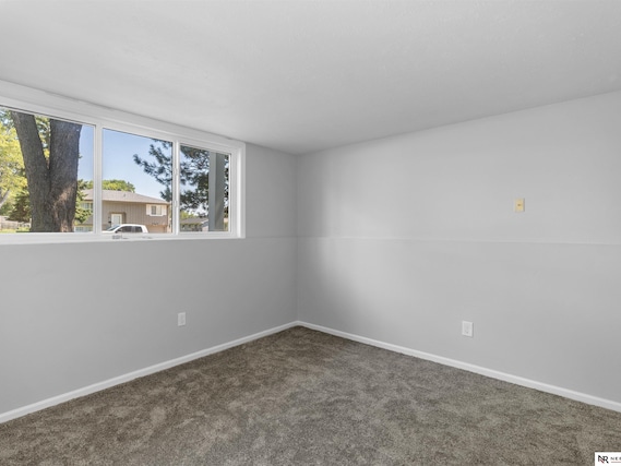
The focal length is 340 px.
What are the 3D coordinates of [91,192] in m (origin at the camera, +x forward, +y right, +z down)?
(2.69, -1.77, -0.33)

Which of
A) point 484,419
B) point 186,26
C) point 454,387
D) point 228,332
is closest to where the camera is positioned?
point 186,26

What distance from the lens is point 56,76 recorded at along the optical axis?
216 centimetres

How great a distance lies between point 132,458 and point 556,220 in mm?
3304

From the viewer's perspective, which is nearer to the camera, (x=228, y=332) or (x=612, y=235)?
(x=612, y=235)

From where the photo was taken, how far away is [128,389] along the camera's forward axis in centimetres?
267

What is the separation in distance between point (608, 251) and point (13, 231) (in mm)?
4206

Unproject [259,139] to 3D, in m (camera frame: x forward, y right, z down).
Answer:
(3.72, -0.56, -1.02)

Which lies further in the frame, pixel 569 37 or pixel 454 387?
pixel 454 387

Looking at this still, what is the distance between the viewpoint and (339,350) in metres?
3.60

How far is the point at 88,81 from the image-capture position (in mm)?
2221

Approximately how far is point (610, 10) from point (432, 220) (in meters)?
2.01

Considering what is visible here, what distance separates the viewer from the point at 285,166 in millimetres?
4354

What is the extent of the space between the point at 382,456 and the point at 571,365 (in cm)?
174

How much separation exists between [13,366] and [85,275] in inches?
28.1

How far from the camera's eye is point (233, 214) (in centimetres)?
384

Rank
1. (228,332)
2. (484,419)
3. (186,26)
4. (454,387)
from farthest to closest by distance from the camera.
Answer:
(228,332) → (454,387) → (484,419) → (186,26)

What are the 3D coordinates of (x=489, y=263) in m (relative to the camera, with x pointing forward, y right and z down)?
(3.04, 1.55, 0.27)

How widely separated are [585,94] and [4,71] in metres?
3.93

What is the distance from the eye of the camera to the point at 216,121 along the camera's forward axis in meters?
3.10

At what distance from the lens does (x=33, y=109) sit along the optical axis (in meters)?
2.37

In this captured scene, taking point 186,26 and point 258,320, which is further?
point 258,320

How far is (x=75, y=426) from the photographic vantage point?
2.15 meters
